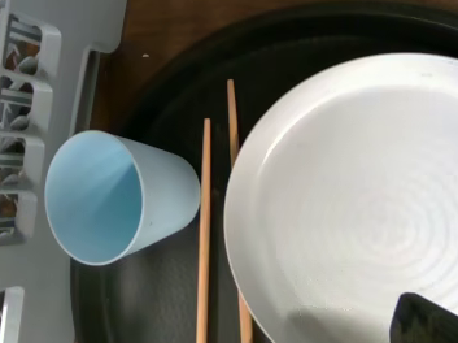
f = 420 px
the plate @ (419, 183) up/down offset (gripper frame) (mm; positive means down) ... 38
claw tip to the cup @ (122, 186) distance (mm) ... 205
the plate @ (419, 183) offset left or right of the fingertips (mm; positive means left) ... -127
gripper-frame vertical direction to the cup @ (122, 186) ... down
